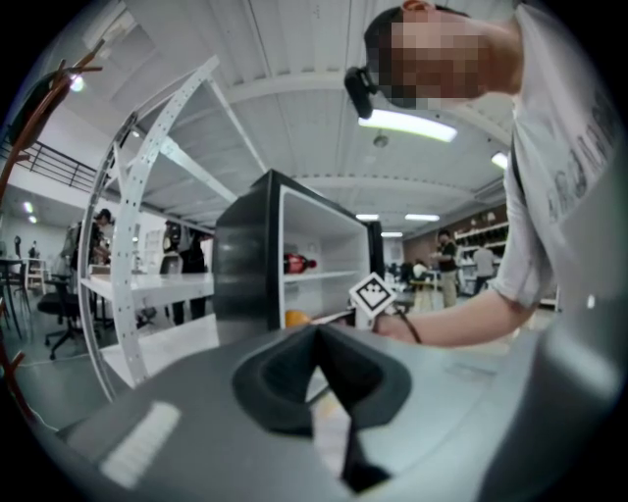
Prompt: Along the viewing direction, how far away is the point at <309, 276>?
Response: around 0.32 metres

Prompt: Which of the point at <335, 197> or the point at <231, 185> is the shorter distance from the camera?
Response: the point at <231, 185>

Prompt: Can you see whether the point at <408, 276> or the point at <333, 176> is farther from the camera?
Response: the point at <408, 276>

